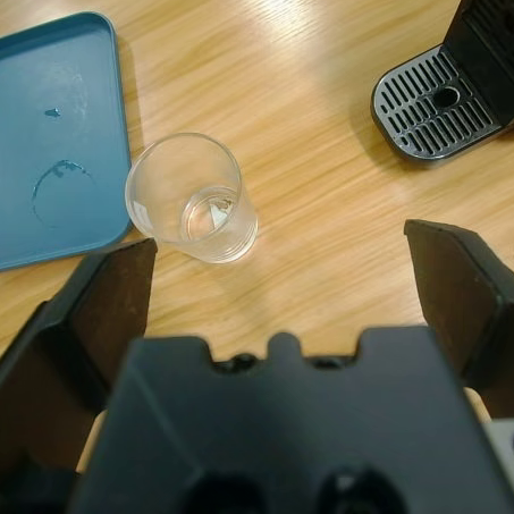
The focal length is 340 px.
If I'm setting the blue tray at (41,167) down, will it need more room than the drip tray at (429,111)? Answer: Yes.
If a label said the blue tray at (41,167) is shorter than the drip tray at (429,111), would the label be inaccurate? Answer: Yes.
